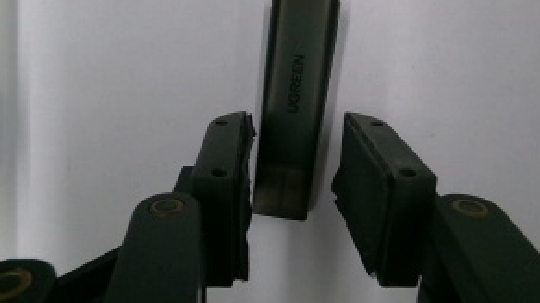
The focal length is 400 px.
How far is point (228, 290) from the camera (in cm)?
12.5
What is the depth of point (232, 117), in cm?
10.3
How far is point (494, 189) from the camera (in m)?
0.116
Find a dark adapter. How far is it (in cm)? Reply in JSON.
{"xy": [296, 106], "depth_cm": 10.8}
